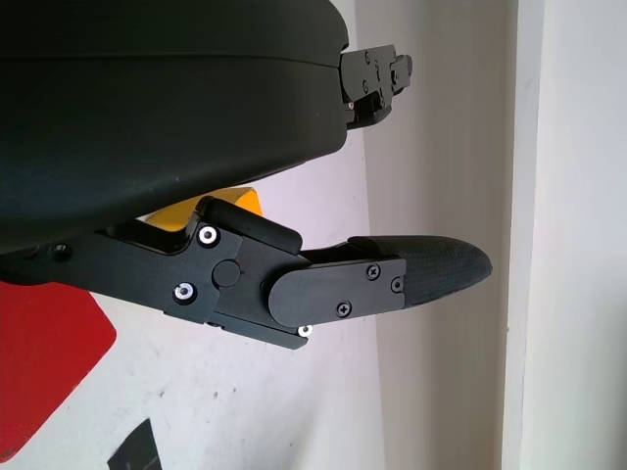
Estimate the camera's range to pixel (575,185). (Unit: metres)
about 0.476m
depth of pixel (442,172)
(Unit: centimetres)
about 51.6cm
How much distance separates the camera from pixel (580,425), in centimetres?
about 58.7cm
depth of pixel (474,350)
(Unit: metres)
about 0.589m
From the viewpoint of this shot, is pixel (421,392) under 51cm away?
no
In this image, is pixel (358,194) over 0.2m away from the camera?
yes
